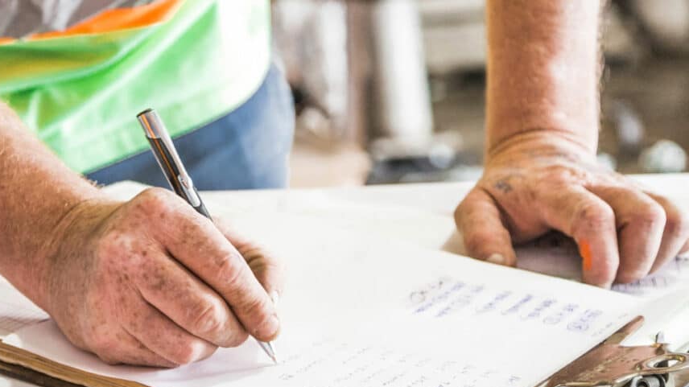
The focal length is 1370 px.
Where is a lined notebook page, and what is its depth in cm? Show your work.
Pixel: (385, 341)
Opposite edges: (5, 341), (633, 311)
Span in the image = sqrt((633 - 5)^2 + (341 - 311)^2) = 629 px
Physical span: about 26.8 cm
Depth = focal length * physical span / span in the image = 1370 * 26.8 / 629 = 58.4 cm
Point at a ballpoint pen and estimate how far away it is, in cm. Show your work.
Pixel: (179, 175)
Opposite edges: (144, 111), (275, 360)
Span in the image = sqrt((275 - 144)^2 + (360 - 111)^2) = 281 px
Physical span: about 12.6 cm
Depth = focal length * physical span / span in the image = 1370 * 12.6 / 281 = 61.4 cm
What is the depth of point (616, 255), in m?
0.650
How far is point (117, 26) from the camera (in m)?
0.864
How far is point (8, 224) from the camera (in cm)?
61.2
